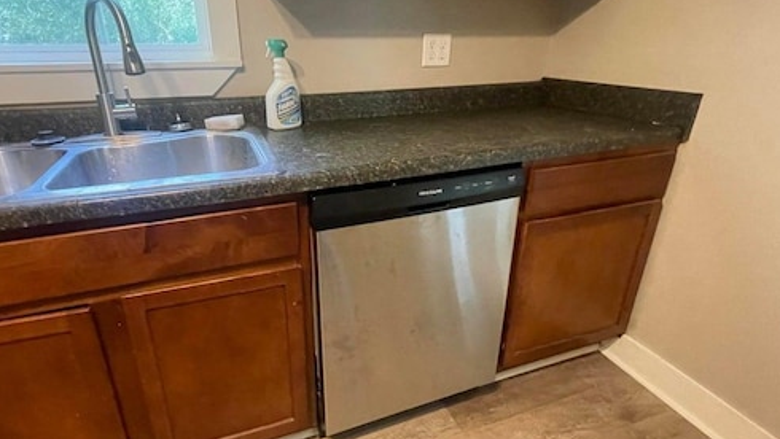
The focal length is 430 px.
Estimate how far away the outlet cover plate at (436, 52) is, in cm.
164.1
